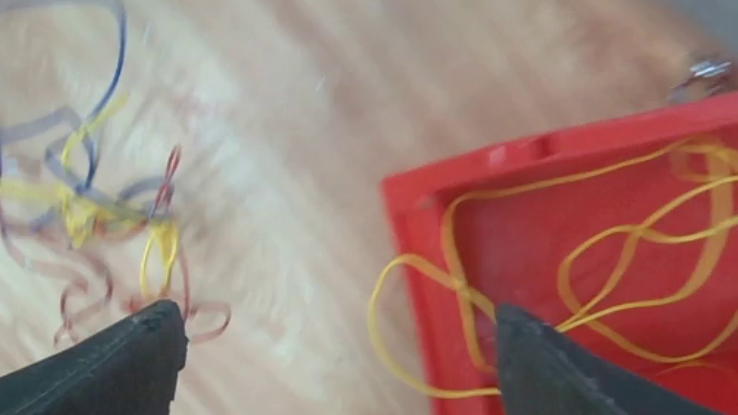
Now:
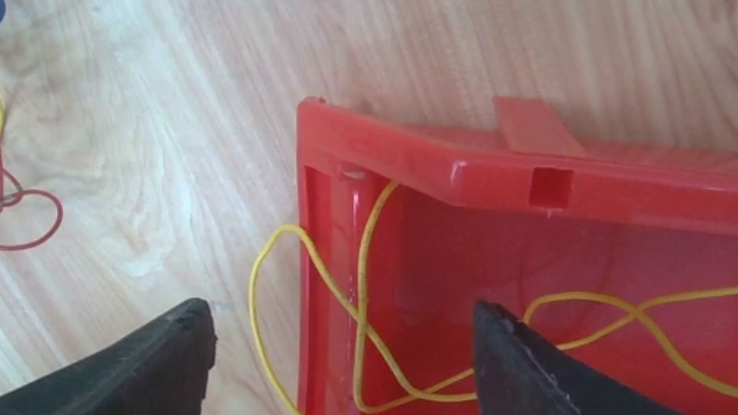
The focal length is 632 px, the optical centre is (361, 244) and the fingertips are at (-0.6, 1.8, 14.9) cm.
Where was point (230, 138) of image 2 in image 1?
[329, 234]
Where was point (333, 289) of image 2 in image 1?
[436, 276]
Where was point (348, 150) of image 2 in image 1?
[418, 184]
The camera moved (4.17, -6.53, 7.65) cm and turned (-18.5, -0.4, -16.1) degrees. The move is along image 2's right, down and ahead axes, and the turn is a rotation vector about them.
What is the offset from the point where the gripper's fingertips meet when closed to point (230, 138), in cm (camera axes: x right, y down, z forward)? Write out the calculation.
In image 1: (329, 234)
Lens distortion: small
Without the rotation = (329, 234) rotated by (18.5, 0.4, 16.1) degrees = (366, 16)
Shift in x = 366 - 230 = 136 px
Pixels from centre = 366 - 361 = 5 px
Depth = (focal length · move right - pixels from centre · move ahead) / shift = (632 · 4.17 - 5 · 7.65) / 136 = (2635.44 - 38.25) / 136 = 2597.19 / 136 = 19.1 cm
Right of the camera = (x - centre x) · depth / focal length = (230 - 361) · 19.1 / 632 = -4.0 cm
Down from the camera = (y - centre y) · depth / focal length = (138 - 244) · 19.1 / 632 = -3.2 cm
Offset = (right, down, depth) - fingertips = (-4.0, -3.2, 19.1) - (-0.6, 1.8, 14.9) = (-3.4, -5.0, 4.2) cm
Is that point where the fingertips would close? no
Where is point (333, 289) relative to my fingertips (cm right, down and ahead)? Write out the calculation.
In image 1: (436, 276)
Lens distortion: small
Without the rotation = (436, 276) rotated by (18.5, 0.4, 16.1) degrees = (460, 92)
Shift in y = 92 - 289 = -197 px
Pixels from centre = 92 - 244 = -152 px
Depth = (focal length · move down - pixels from centre · move ahead) / shift = (632 · (-6.53) - (-152) · 7.65) / (-197) = (-4126.96 - (-1162.8)) / (-197) = -2964.16 / (-197) = 15.0 cm
Right of the camera = (x - centre x) · depth / focal length = (333 - 361) · 15.0 / 632 = -0.7 cm
Down from the camera = (y - centre y) · depth / focal length = (289 - 244) · 15.0 / 632 = 1.1 cm
Offset = (right, down, depth) - fingertips = (-0.7, 1.1, 15.0) - (-0.6, 1.8, 14.9) = (-0.1, -0.7, 0.1) cm
Is that point where the fingertips would close? maybe
